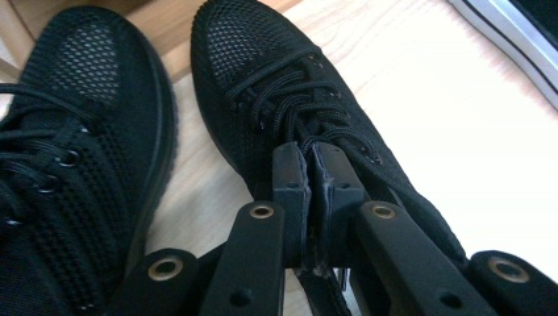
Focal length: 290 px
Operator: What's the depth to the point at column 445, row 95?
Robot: About 9.0 in
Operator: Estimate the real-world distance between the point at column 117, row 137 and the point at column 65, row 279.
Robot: About 2.9 in
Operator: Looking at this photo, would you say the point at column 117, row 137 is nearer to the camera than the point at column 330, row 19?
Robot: Yes
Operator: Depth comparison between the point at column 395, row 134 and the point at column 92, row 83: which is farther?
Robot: The point at column 395, row 134
